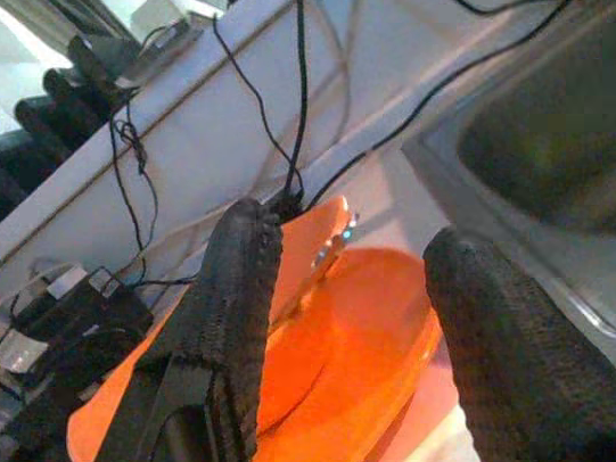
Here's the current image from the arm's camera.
Estimate the depth separation of the spot at <65, 205> relative to the spot at <518, 224>.
A) 1.713 m B) 0.383 m C) 0.810 m
B
Identify whichever of the spot at <215, 354> and the spot at <383, 229> lies farther from the camera.
A) the spot at <383, 229> B) the spot at <215, 354>
A
Which one's nearer, the spot at <410, 95> or the spot at <510, 344>?
A) the spot at <410, 95> B) the spot at <510, 344>
B
